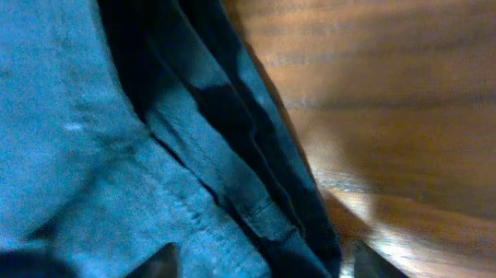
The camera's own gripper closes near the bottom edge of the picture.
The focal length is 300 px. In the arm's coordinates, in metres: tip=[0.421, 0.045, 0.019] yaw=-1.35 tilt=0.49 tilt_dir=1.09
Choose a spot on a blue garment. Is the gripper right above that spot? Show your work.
Blue garment: pixel (123, 169)
Spot straight below the gripper: (282, 242)
Gap right in the image: about -0.070 m
Gap up in the image: about 0.024 m
Image right, in the arm's axes = (cos(yaw), sin(yaw)) = (cos(-1.35), sin(-1.35)) = (0.219, -0.976)
Image up, in the arm's axes = (-sin(yaw), cos(yaw)) = (0.976, 0.219)
Move = gap right * image right + gap up * image up = -0.070 * (0.219, -0.976) + 0.024 * (0.976, 0.219) = (0.008, 0.074) m
Goal = tip + move = (0.421, 0.045) + (0.008, 0.074) = (0.429, 0.119) m
Distance to move = sqrt(0.008^2 + 0.074^2) = 0.074 m
Lined up (within 0.02 m)? 0.074 >= 0.02, so no
